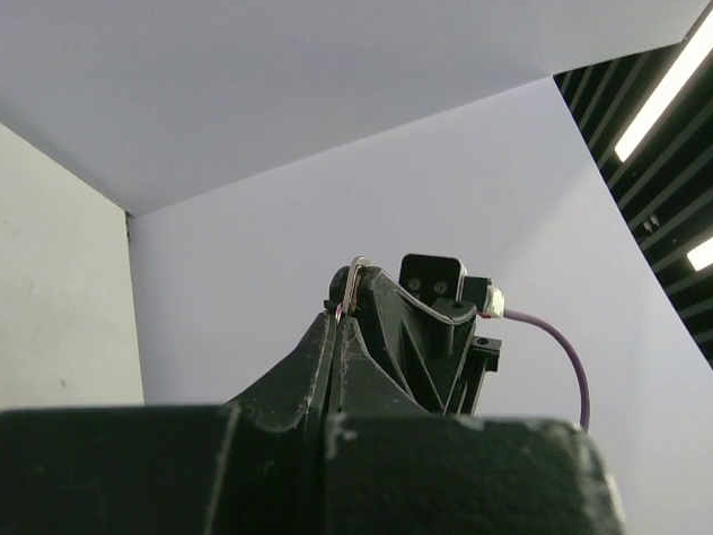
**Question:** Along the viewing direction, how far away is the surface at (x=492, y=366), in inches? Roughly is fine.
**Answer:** 10 in.

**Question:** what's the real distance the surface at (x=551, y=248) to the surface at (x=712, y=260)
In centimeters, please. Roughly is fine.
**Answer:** 182 cm.

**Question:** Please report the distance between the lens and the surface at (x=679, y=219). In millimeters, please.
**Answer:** 2230 mm.

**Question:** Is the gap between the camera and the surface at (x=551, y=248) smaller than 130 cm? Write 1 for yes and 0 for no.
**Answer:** 1

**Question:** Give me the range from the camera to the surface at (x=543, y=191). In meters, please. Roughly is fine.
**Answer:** 0.85 m.

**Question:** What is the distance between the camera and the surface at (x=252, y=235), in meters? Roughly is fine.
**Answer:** 0.91 m.

